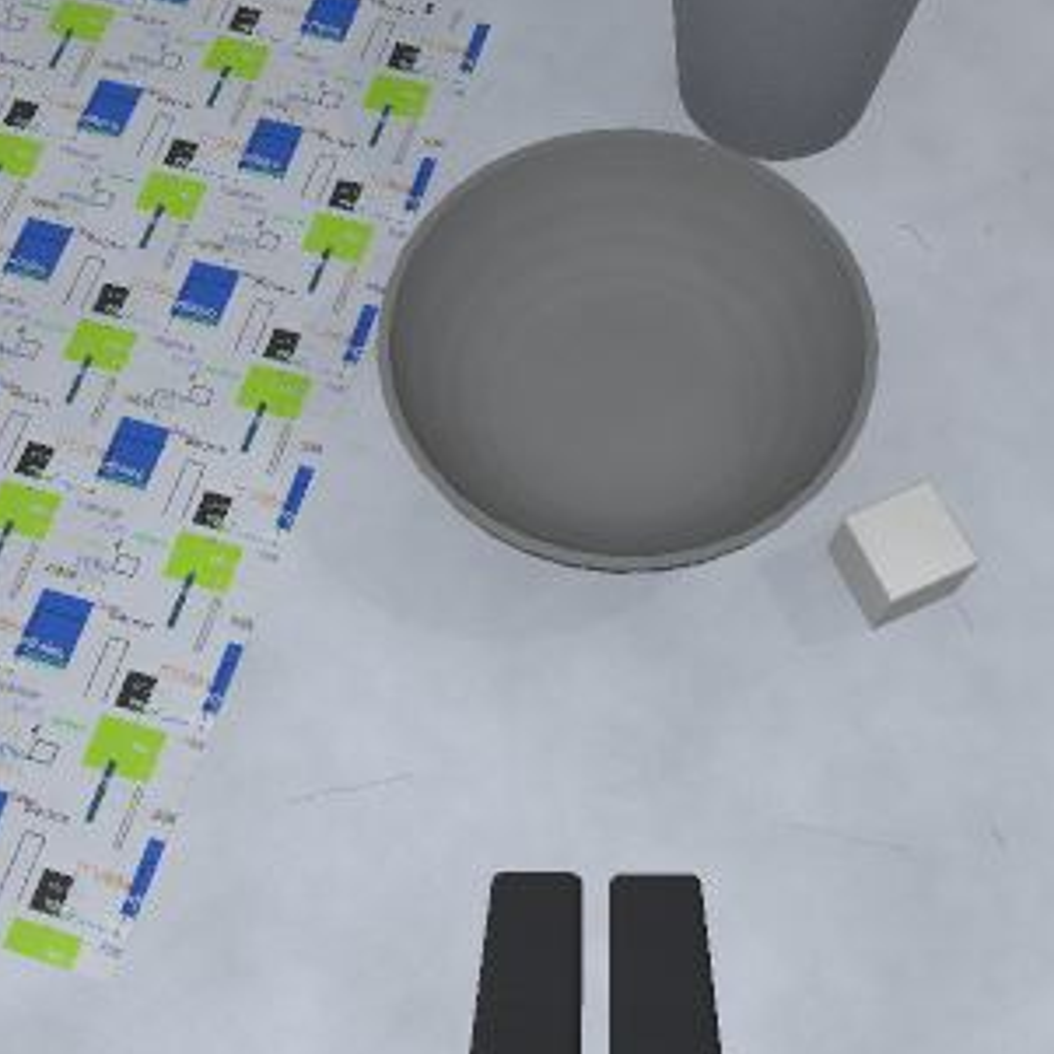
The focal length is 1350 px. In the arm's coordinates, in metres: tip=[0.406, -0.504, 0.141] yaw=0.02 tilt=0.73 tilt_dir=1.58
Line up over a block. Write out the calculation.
Block: at (901, 555)
Where the gripper would land if lowered vertically: (583, 1007)
Gap right in the image ≈ 0.076 m
Gap up in the image ≈ 0.103 m
Image right, in the arm's axes = (cos(yaw), sin(yaw)) = (cos(0.02), sin(0.02)) = (1.000, 0.020)
Image up, in the arm's axes = (-sin(yaw), cos(yaw)) = (-0.020, 1.000)
Move = gap right · image right + gap up · image up = 0.076 · (1.000, 0.020) + 0.103 · (-0.020, 1.000) = (0.074, 0.105) m
Goal = tip + move = (0.406, -0.504) + (0.074, 0.105) = (0.480, -0.399) m
Length of the move = √(0.074² + 0.105²) = 0.128 m
Lined up before moving (within 0.02 m)? 0.128 ≥ 0.02, so no
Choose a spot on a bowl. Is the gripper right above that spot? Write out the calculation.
Bowl: at (628, 351)
Where the gripper would land if lowered vertically: (583, 1007)
Gap right in the image ≈ 0.010 m
Gap up in the image ≈ 0.171 m
Image right, in the arm's axes = (cos(yaw), sin(yaw)) = (cos(0.02), sin(0.02)) = (1.000, 0.020)
Image up, in the arm's axes = (-sin(yaw), cos(yaw)) = (-0.020, 1.000)
Move = gap right · image right + gap up · image up = 0.010 · (1.000, 0.020) + 0.171 · (-0.020, 1.000) = (0.007, 0.171) m
Goal = tip + move = (0.406, -0.504) + (0.007, 0.171) = (0.413, -0.333) m
Length of the move = √(0.007² + 0.171²) = 0.171 m
Lined up (within 0.02 m)? 0.171 ≥ 0.02, so no
